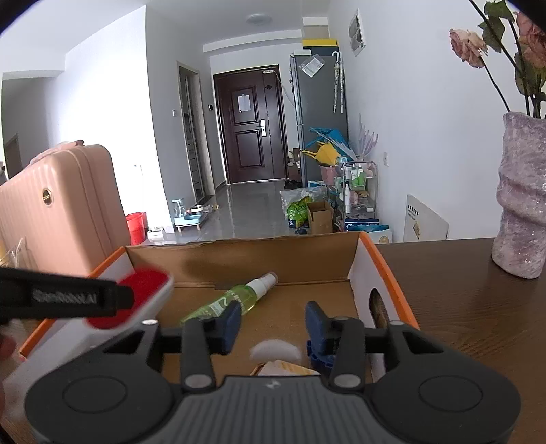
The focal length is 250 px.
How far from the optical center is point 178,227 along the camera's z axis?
108.36 inches

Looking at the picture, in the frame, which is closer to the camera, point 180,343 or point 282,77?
point 180,343

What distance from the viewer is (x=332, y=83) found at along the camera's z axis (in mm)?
2254

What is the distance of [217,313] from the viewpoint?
242 millimetres

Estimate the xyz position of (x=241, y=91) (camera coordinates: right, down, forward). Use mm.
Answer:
(-569, -2715, 3819)

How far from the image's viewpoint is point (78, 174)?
283 mm

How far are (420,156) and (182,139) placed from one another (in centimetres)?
280.5

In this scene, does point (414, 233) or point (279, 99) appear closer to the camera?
point (414, 233)

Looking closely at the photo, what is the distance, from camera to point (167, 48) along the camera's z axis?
217.2 centimetres

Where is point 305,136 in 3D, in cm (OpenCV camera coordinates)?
(34.1, -118.6, 255.6)

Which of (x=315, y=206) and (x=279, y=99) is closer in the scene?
(x=315, y=206)

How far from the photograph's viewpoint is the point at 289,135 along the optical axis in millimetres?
4137

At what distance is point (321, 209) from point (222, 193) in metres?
2.299

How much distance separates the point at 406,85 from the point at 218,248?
1255mm

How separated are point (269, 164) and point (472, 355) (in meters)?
4.511

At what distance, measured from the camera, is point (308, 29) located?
2424mm

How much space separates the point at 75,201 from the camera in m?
0.283
